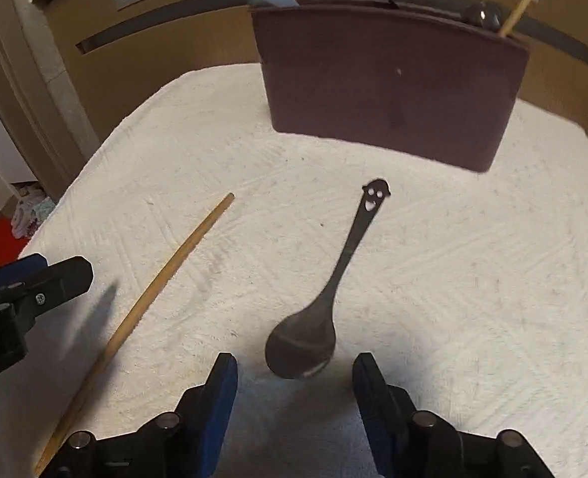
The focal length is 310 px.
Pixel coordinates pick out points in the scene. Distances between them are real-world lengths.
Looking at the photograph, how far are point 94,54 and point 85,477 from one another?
646 millimetres

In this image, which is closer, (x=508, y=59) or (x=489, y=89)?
(x=508, y=59)

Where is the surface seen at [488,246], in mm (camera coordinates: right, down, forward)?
(112, 1, 154)

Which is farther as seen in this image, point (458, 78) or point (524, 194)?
point (524, 194)

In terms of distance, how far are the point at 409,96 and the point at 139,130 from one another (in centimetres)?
25.6

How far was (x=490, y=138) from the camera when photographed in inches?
6.82

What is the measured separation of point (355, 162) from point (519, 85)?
0.130 m

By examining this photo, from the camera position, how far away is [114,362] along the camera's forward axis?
0.419 ft

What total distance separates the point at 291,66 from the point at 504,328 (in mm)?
207

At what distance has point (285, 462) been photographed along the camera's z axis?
96mm

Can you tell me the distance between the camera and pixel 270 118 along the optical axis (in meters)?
0.242

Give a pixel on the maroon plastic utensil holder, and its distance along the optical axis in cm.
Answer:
(390,91), 18.2 cm

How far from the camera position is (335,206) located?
18.1 centimetres

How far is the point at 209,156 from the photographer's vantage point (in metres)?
0.231

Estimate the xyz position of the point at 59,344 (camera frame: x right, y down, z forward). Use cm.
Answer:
(-13.9, 5.7, 13.6)

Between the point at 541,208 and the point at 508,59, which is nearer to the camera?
the point at 508,59

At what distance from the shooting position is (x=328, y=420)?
0.349 ft

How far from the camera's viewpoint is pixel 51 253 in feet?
0.608

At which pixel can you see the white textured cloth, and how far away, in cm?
(521, 292), 13.2 cm
